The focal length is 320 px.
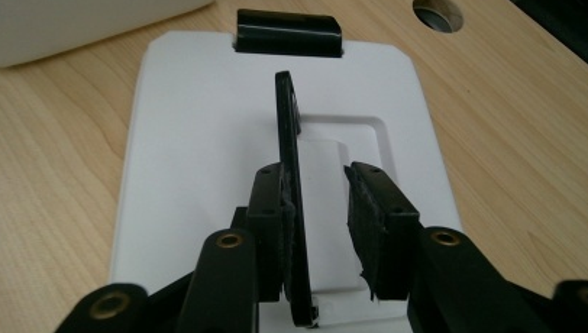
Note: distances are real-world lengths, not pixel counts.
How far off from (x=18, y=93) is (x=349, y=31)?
9.25 inches

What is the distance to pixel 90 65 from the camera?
0.664 ft

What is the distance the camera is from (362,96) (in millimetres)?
199

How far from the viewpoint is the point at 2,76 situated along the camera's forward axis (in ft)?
0.619

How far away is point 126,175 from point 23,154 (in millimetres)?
72

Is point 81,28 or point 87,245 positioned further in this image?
point 81,28

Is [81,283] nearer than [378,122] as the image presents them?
Yes

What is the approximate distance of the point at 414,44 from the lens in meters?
0.268

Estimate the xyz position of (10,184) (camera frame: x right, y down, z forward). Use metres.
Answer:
(-0.152, 0.010, 0.166)

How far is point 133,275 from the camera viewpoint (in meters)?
0.136

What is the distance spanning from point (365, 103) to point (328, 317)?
124 millimetres

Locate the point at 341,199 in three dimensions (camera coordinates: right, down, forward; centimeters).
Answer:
(2.5, 1.7, 16.9)

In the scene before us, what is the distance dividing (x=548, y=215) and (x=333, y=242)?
17.4 cm

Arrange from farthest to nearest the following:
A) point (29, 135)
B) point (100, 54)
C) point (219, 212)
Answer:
point (100, 54) → point (29, 135) → point (219, 212)

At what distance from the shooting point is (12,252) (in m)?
0.154

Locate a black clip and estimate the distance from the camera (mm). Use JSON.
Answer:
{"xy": [288, 32], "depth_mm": 198}

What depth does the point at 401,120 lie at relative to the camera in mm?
197

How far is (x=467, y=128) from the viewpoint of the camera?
242mm
